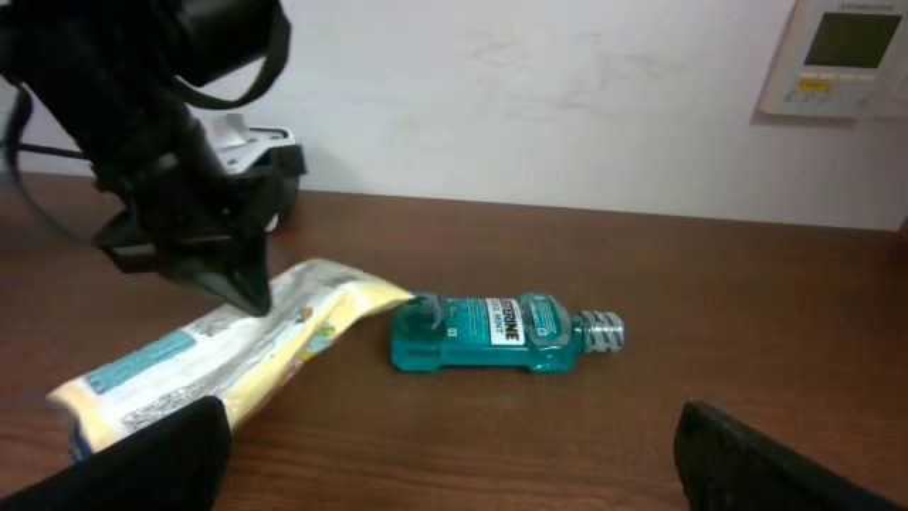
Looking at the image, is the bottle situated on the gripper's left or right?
right

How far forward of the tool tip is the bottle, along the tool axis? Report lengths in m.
0.208

